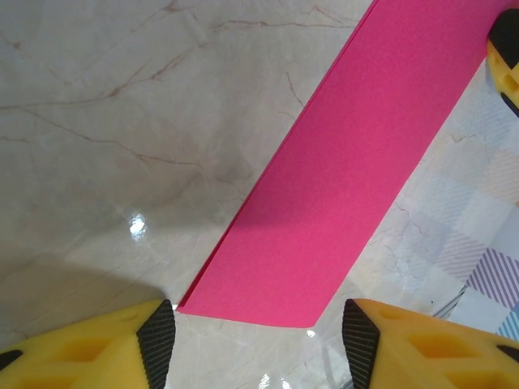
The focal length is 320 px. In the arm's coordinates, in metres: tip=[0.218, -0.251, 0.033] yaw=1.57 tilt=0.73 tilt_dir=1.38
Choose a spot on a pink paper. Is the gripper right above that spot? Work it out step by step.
Pink paper: pixel (366, 127)
Spot straight below the gripper: (221, 280)
Gap right in the image ≈ 0.067 m
Gap up in the image ≈ 0.036 m
Image right, in the arm's axes = (cos(yaw), sin(yaw)) = (cos(1.57), sin(1.57)) = (0.001, 1.000)
Image up, in the arm's axes = (-sin(yaw), cos(yaw)) = (-1.000, 0.001)
Move = gap right × image right + gap up × image up = 0.067 × (0.001, 1.000) + 0.036 × (-1.000, 0.001) = (-0.036, 0.067) m
Goal = tip + move = (0.218, -0.251) + (-0.036, 0.067) = (0.182, -0.184) m
Length of the move = √((-0.036)² + 0.067²) = 0.076 m
Lined up (within 0.02 m)? 0.076 ≥ 0.02, so no
